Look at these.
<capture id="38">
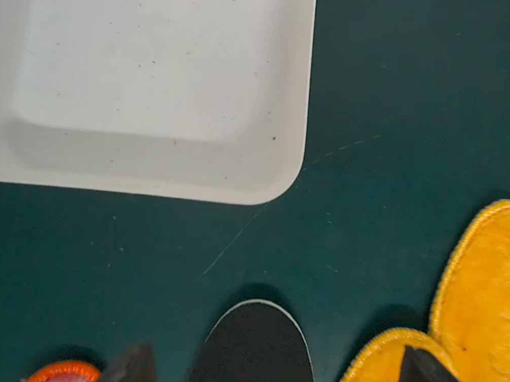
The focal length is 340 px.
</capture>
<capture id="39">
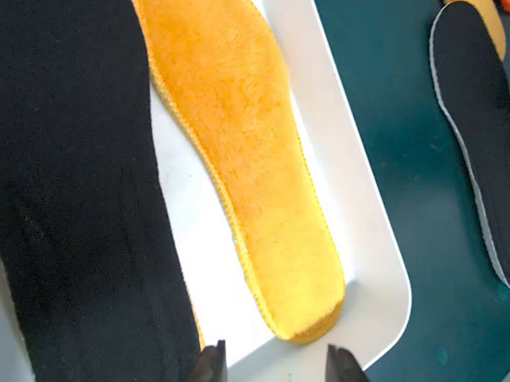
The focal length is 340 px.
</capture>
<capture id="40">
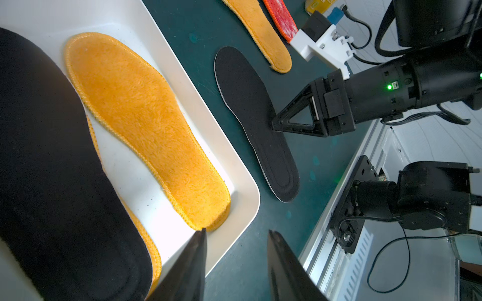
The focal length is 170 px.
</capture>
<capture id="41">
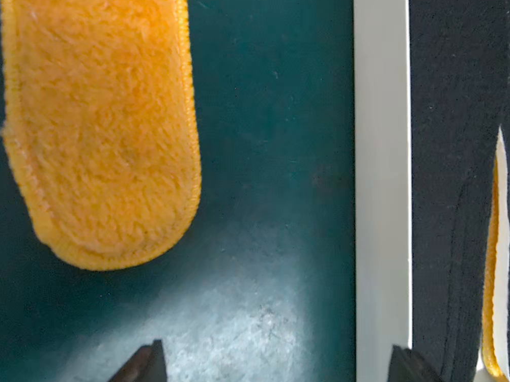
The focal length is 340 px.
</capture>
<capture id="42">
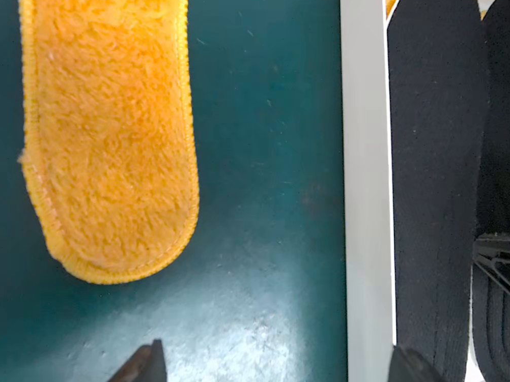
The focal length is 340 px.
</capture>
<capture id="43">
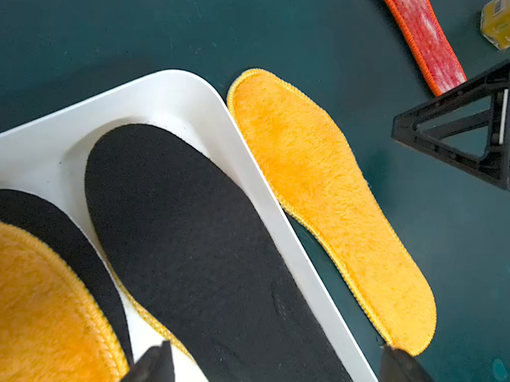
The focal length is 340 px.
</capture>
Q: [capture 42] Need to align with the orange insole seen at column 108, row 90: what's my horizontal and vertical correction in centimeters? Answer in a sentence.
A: Pointing the fingers straight at the orange insole seen at column 108, row 90 calls for a shift of 6.3 centimetres to the left and 5.8 centimetres up.
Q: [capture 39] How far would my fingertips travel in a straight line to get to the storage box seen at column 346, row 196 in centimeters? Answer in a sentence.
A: The straight-line distance between the gripper tips and the storage box seen at column 346, row 196 is 13.0 centimetres.
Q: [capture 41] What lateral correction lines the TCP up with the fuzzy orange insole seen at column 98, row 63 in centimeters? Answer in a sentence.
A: The lateral shift required before the jaws line up with the fuzzy orange insole seen at column 98, row 63 is 6.0 centimetres to the left.
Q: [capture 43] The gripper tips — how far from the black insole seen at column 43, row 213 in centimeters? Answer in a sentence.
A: The straight-line distance between the gripper tips and the black insole seen at column 43, row 213 is 13.2 centimetres.
